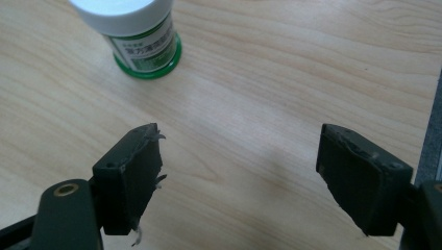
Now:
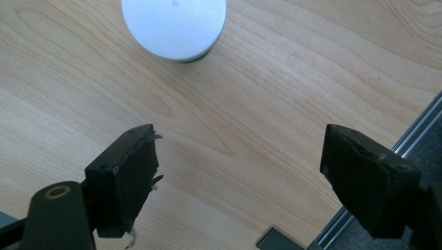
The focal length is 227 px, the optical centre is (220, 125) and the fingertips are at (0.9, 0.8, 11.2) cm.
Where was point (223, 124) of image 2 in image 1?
[203, 142]
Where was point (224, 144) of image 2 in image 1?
[208, 167]
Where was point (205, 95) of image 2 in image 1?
[177, 110]
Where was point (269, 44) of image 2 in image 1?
[235, 50]
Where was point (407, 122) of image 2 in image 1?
[424, 111]
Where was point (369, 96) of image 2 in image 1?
[365, 88]
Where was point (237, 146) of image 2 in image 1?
[225, 168]
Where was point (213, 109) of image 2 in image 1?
[188, 126]
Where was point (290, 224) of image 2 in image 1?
out of view
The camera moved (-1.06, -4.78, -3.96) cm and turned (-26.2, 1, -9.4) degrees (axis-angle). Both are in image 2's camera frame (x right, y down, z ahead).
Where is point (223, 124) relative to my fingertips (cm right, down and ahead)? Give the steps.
Match in image 1: (203, 142)
Lens distortion: small
Corrected for the turn = (203, 142) rotated by (26.2, -1, 9.4) degrees = (204, 30)
Parallax in y = 30 - 124 = -94 px
Pixels from centre = 30 - 125 = -95 px
Depth = (focal length * move down - pixels from centre * move ahead) / parallax = (227 * (-4.78) - (-95) * (-3.96)) / (-94) = (-1085.06 - 376.2) / (-94) = -1461.26 / (-94) = 15.5 cm
Right of the camera = (x - centre x) * depth / focal length = (223 - 220) * 15.5 / 227 = 0.2 cm
Down from the camera = (y - centre y) * depth / focal length = (124 - 125) * 15.5 / 227 = -0.1 cm
From the fingertips = (right, down, depth) - fingertips = (0.2, -0.1, 15.5) - (0.9, 0.8, 11.2) = (-0.7, -0.9, 4.3) cm
If I closed now, would that point be between the fingertips? no
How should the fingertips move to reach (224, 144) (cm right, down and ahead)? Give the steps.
Match in image 1: (208, 167)
Lens distortion: small
Corrected for the turn = (208, 167) rotated by (26.2, -1, 9.4) degrees = (206, 59)
Parallax in y = 59 - 144 = -85 px
Pixels from centre = 59 - 125 = -66 px
Depth = (focal length * move down - pixels from centre * move ahead) / parallax = (227 * (-4.78) - (-66) * (-3.96)) / (-85) = (-1085.06 - 261.36) / (-85) = -1346.42 / (-85) = 15.8 cm
Right of the camera = (x - centre x) * depth / focal length = (224 - 220) * 15.8 / 227 = 0.3 cm
Down from the camera = (y - centre y) * depth / focal length = (144 - 125) * 15.8 / 227 = 1.3 cm
From the fingertips = (right, down, depth) - fingertips = (0.3, 1.3, 15.8) - (0.9, 0.8, 11.2) = (-0.6, 0.5, 4.6) cm
If I closed now, would that point be between the fingertips? no
